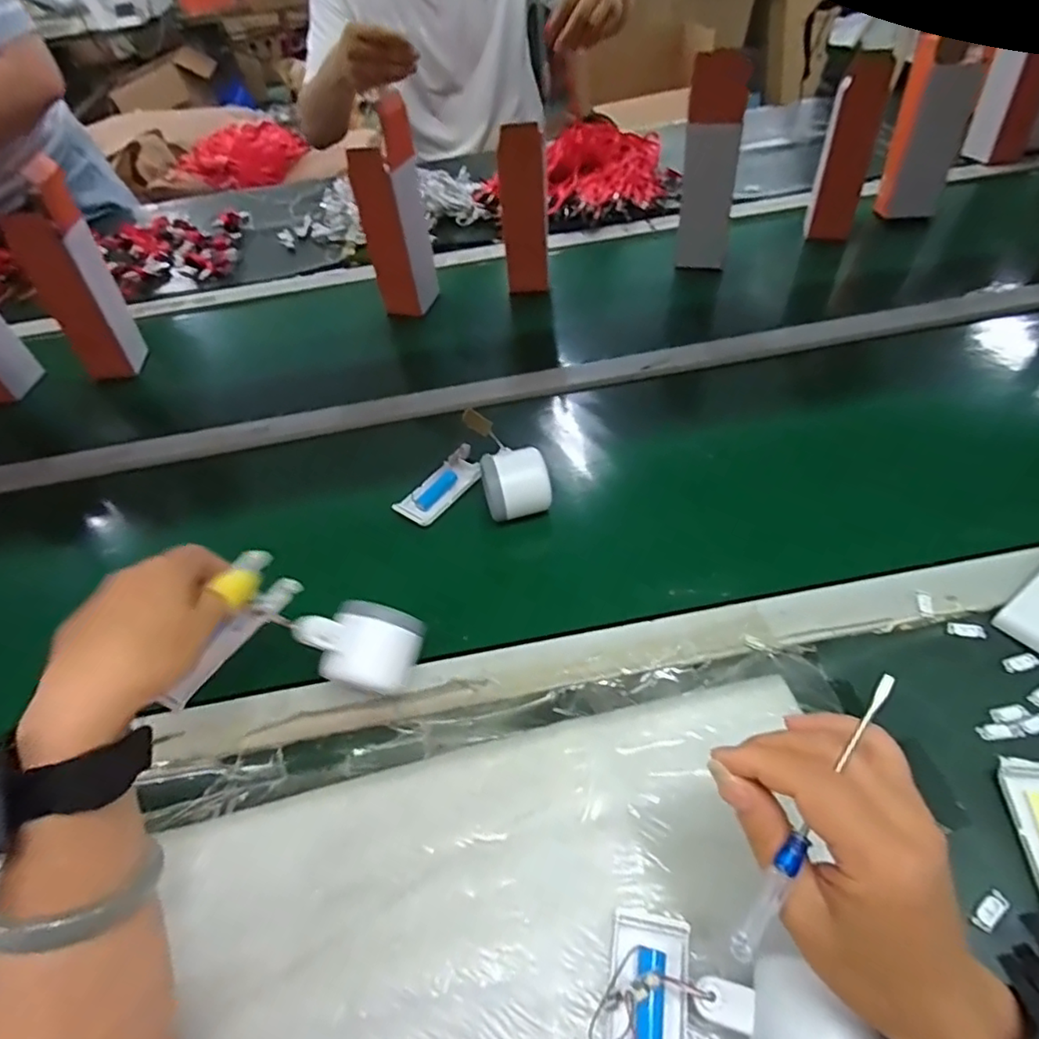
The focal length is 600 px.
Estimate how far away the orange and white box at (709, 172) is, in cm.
73.9
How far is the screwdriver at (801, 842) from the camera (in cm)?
24.6
